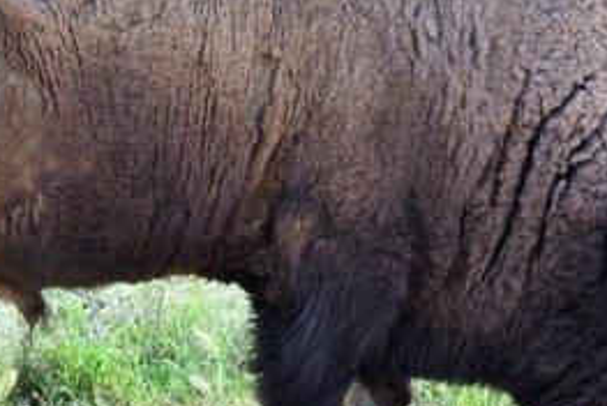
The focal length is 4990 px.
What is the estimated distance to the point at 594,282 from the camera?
13849 mm

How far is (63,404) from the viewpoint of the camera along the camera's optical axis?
1550 cm

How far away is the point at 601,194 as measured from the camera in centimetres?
1381

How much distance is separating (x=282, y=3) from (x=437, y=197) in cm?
69

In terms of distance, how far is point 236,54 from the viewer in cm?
1339

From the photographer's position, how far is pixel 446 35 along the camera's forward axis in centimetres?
1363

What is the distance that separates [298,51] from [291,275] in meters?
0.62

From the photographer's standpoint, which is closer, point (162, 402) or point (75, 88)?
point (75, 88)

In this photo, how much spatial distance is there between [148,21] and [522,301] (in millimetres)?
1422

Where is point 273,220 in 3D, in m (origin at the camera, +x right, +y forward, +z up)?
(-0.08, 13.66, -0.05)

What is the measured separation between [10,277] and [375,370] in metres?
1.18

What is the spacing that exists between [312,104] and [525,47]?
72 cm

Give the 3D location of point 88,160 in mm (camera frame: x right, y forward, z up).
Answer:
(-565, 13142, 112)

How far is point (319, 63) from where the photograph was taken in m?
13.4

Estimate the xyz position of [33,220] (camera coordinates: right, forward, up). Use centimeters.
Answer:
(-71, 1312, -5)

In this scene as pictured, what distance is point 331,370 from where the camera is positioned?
44.6ft

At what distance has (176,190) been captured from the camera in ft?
44.1

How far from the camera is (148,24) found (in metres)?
13.2

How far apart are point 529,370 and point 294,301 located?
2.61ft
